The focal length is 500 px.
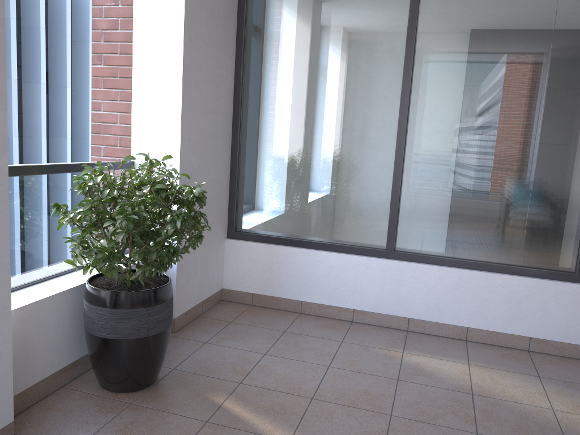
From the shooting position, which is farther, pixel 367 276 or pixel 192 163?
pixel 367 276

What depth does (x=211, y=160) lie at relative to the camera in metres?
3.55

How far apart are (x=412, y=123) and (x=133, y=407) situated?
247cm

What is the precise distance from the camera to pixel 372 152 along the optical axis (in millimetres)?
3579

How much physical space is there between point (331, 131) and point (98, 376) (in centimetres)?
221

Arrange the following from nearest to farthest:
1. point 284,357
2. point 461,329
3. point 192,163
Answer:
point 284,357
point 192,163
point 461,329

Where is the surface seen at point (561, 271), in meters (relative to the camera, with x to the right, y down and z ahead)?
(1.79, 0.36, 3.32)

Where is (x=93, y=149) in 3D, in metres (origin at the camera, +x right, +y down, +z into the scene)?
(-1.29, -0.45, 3.30)

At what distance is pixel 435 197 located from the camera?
11.5ft

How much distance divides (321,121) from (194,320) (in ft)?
5.55

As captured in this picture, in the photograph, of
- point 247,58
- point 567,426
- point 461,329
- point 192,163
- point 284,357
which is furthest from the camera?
point 247,58

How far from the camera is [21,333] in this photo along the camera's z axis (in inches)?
88.2

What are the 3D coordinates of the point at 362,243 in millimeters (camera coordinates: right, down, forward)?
(534, 189, 3684)

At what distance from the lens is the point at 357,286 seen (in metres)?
3.67

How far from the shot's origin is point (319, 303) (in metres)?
3.78

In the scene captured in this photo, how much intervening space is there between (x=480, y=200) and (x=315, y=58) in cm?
152

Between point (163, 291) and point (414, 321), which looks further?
point (414, 321)

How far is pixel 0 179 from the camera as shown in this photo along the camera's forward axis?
6.11 feet

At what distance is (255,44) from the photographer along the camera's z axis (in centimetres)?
372

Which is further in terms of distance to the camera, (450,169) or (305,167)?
(305,167)

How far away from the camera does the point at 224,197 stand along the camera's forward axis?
151 inches

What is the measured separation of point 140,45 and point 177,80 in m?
0.33

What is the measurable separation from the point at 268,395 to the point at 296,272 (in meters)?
1.32
